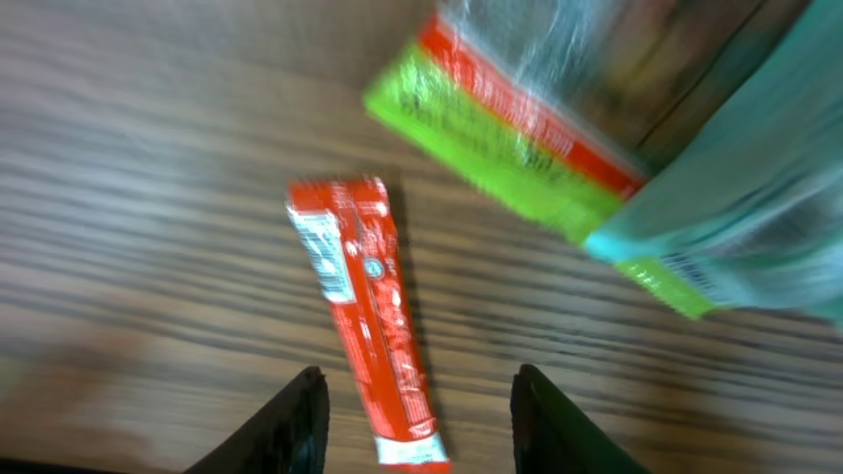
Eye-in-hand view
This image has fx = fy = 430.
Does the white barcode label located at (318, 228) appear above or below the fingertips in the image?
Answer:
In the image, the white barcode label located at (318, 228) is above the fingertips.
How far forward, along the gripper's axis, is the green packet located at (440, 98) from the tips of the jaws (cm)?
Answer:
The fingertips would draw even with the green packet located at (440, 98) after a forward move of 5.8 cm.
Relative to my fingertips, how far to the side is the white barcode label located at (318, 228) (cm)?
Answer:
Measured sideways from the fingers, the position of the white barcode label located at (318, 228) is 3.4 cm to the left.
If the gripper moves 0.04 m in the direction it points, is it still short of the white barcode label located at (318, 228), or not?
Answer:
Yes.
